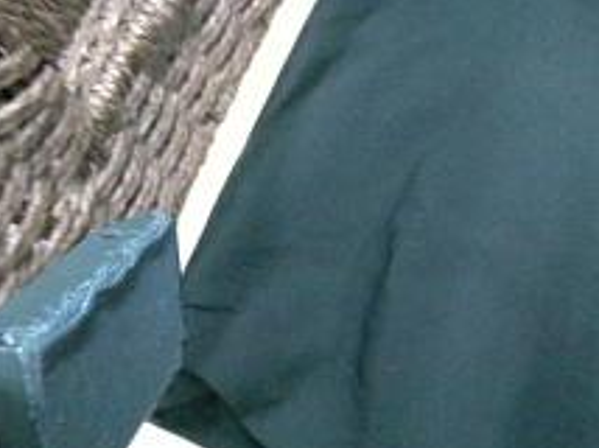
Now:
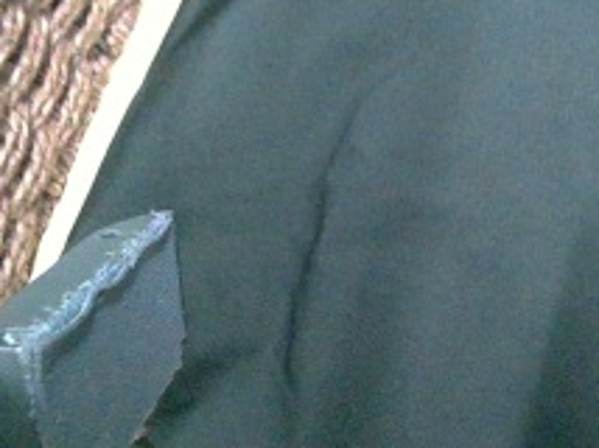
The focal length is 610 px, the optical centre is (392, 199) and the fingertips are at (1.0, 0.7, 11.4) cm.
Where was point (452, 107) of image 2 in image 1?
[496, 166]
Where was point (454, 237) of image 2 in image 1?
[497, 270]
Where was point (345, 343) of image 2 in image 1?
[408, 350]
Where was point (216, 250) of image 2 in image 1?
[304, 278]
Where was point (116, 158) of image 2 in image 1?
[224, 204]
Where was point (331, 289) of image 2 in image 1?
[397, 309]
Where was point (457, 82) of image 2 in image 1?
[501, 145]
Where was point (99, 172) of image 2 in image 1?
[210, 216]
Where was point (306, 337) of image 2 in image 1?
[376, 346]
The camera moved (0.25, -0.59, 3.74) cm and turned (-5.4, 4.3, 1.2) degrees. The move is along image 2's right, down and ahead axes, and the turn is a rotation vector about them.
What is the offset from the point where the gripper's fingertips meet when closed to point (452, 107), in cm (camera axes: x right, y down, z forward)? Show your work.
In image 1: (496, 166)
Lens distortion: small
Without the rotation = (496, 166) rotated by (5.4, -4.3, -1.2) degrees = (449, 107)
Parallax in x = 449 - 452 = -3 px, too small to triangulate
Depth by eye ~ 15.3 cm
Right of the camera = (x - centre x) * depth / focal length = (452 - 392) * 15.3 / 610 = 1.5 cm
Down from the camera = (y - centre y) * depth / focal length = (107 - 199) * 15.3 / 610 = -2.3 cm
From the fingertips = (right, down, depth) - fingertips = (1.5, -2.3, 15.3) - (1.0, 0.7, 11.4) = (0.5, -3.0, 3.9) cm
Between the fingers? no
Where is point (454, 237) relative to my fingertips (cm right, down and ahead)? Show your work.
In image 1: (497, 270)
Lens distortion: small
Without the rotation = (497, 270) rotated by (5.4, -4.3, -1.2) degrees = (451, 210)
Parallax in y = 210 - 237 = -27 px
Pixels from centre = 210 - 199 = 11 px
Depth = (focal length * move down - pixels from centre * move ahead) / parallax = (610 * (-0.59) - 11 * 3.74) / (-27) = (-359.9 - 41.14) / (-27) = -401.04 / (-27) = 14.9 cm
Right of the camera = (x - centre x) * depth / focal length = (454 - 392) * 14.9 / 610 = 1.5 cm
Down from the camera = (y - centre y) * depth / focal length = (237 - 199) * 14.9 / 610 = 0.9 cm
From the fingertips = (right, down, depth) - fingertips = (1.5, 0.9, 14.9) - (1.0, 0.7, 11.4) = (0.5, 0.2, 3.5) cm
Between the fingers? no
